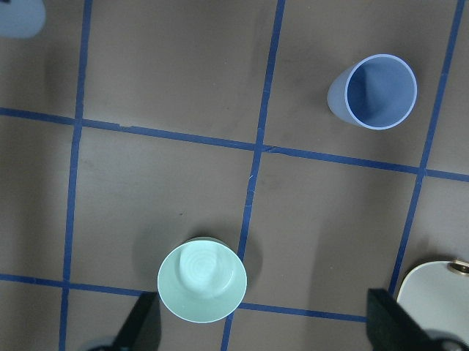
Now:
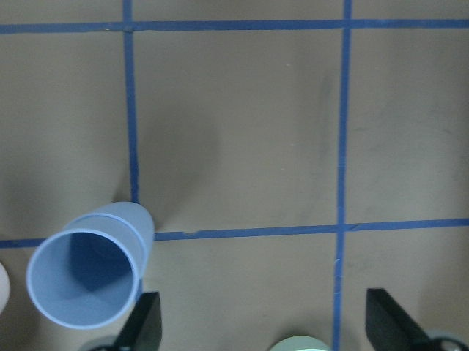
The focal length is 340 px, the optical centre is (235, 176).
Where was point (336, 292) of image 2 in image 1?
[247, 205]
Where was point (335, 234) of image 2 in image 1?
[253, 152]
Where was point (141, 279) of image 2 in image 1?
[76, 160]
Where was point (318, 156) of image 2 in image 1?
[247, 78]
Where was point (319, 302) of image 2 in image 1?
[231, 211]
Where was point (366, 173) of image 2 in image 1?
[288, 102]
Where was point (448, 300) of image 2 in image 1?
[345, 231]
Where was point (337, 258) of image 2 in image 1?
[251, 174]
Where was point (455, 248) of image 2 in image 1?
[358, 185]
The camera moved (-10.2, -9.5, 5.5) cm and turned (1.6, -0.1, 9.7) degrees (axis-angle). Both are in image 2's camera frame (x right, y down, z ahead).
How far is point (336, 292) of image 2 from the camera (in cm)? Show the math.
Same point in image 1: (247, 205)
Lens distortion: small
Without the rotation = (247, 205) rotated by (-1.6, 0.1, -9.7) degrees = (253, 212)
Disparity in x = 253 − 336 = -83 px
Pixels from centre = 253 − 235 = 18 px
Depth = (focal length × move right − pixels from centre × move ahead) ÷ disparity = (340 × (-10.2) − 18 × 5.5) ÷ (-83) = (-3468 − 99) ÷ (-83) = -3567 ÷ (-83) = 43.0 cm
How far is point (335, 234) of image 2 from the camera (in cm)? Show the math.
Same point in image 1: (253, 152)
Lens distortion: small
Without the rotation = (253, 152) rotated by (-1.6, 0.1, -9.7) degrees = (250, 159)
Disparity in x = 250 − 335 = -85 px
Pixels from centre = 250 − 235 = 15 px
Depth = (focal length × move right − pixels from centre × move ahead) ÷ disparity = (340 × (-10.2) − 15 × 5.5) ÷ (-85) = (-3468 − 82.5) ÷ (-85) = -3550.5 ÷ (-85) = 41.8 cm
